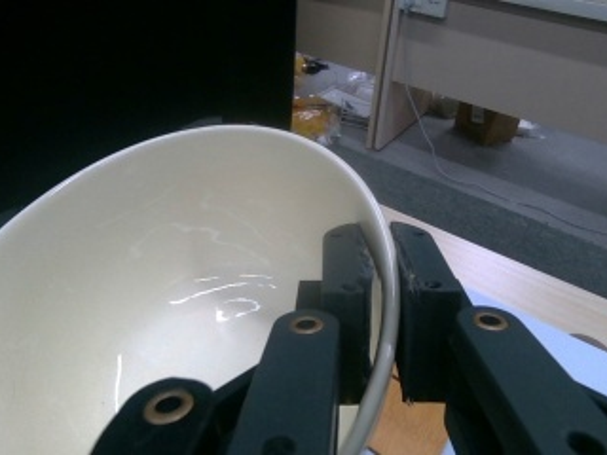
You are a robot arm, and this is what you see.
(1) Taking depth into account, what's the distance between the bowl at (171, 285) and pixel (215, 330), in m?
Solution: 0.023m
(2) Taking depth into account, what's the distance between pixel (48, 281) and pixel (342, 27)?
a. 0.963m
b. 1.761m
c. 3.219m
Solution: b
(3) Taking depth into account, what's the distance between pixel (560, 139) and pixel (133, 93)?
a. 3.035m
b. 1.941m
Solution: b
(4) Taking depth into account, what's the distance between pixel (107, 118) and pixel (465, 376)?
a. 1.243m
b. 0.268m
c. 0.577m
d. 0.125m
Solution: a
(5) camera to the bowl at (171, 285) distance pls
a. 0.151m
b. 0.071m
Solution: a
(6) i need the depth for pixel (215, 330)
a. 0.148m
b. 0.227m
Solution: a
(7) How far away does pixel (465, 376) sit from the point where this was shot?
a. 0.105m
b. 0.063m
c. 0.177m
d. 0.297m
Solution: b
